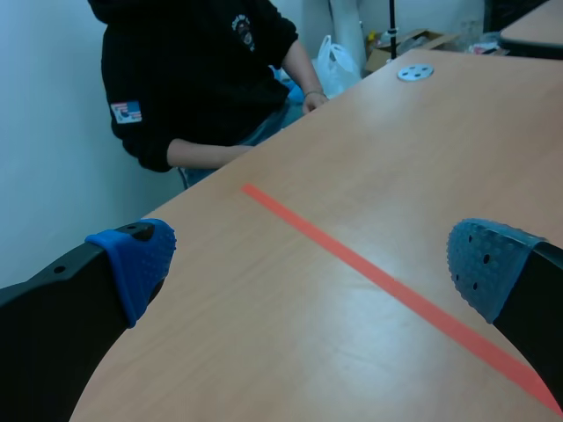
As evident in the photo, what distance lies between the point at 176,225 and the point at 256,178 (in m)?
0.160

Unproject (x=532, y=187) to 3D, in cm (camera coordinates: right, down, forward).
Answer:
(31.5, -3.9, 43.4)

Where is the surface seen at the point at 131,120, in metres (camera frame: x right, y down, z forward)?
(-0.377, -0.241, 0.847)

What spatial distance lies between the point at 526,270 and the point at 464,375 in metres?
0.270

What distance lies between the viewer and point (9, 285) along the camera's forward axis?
832mm

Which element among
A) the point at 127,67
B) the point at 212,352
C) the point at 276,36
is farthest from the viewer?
the point at 276,36

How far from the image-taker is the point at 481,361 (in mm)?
305

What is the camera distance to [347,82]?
2.047m

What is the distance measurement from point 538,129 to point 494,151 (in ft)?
0.267

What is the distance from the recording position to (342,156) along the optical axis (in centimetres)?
59.6

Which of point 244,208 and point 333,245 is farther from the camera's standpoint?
point 244,208

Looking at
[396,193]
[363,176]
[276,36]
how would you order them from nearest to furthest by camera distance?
[396,193] < [363,176] < [276,36]

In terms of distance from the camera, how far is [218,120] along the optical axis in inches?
36.59

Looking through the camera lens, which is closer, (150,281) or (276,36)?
(150,281)

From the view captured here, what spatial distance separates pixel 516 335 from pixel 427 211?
387mm

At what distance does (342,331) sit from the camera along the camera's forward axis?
361 millimetres

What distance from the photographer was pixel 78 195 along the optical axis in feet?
2.992

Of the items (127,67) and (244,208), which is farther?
(127,67)

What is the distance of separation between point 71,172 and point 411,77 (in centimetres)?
85.6

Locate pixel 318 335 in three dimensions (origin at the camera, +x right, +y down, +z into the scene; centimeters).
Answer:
(3.6, 12.4, 36.5)

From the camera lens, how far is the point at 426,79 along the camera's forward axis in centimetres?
72.3

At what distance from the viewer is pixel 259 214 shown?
0.538 metres

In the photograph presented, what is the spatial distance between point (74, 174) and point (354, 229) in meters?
0.780
